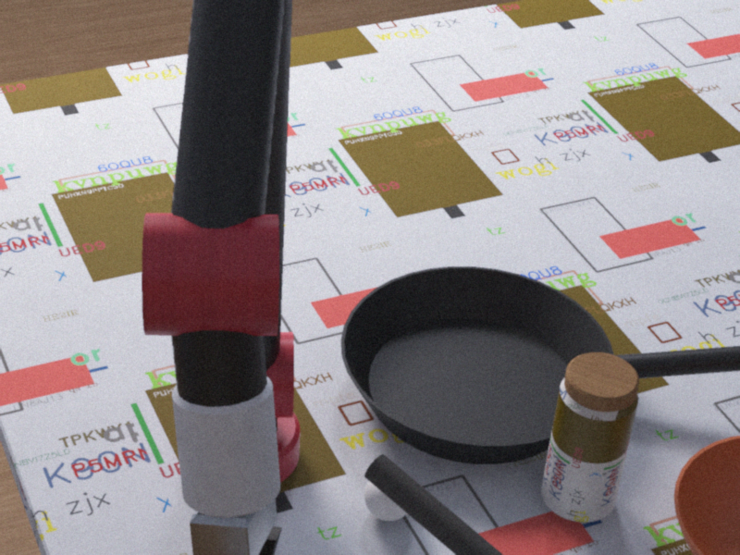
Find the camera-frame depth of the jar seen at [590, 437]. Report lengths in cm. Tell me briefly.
Somewhere near 115 centimetres.
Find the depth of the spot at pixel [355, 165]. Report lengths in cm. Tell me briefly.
Somewhere near 161 centimetres.
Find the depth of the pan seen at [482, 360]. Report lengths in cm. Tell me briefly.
Somewhere near 136 centimetres.
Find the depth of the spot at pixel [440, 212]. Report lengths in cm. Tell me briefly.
Somewhere near 155 centimetres.
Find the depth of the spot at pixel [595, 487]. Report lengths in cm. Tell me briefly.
Somewhere near 118 centimetres.
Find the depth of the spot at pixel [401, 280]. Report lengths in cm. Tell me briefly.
Somewhere near 138 centimetres.
